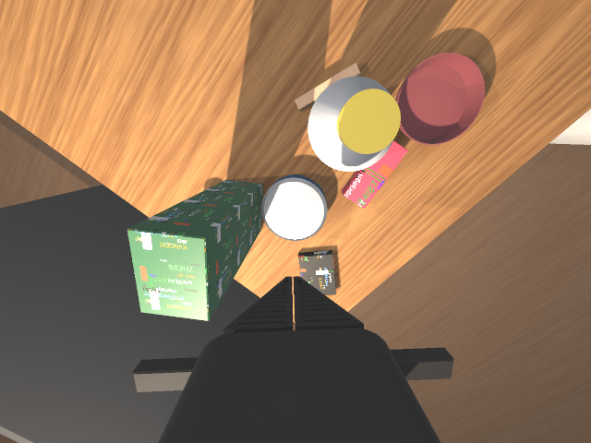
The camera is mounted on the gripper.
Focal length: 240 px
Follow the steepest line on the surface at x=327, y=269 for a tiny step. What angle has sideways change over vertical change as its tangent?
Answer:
roughly 90°
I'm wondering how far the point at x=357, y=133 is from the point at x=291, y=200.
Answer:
roughly 183 mm
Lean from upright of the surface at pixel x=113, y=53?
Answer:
roughly 90°
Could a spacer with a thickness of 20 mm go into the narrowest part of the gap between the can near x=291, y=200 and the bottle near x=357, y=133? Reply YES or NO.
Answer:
YES
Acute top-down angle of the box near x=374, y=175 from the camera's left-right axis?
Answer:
roughly 59°
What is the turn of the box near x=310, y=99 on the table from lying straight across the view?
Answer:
roughly 28°
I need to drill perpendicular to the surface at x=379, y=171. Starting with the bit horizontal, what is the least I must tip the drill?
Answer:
roughly 90°
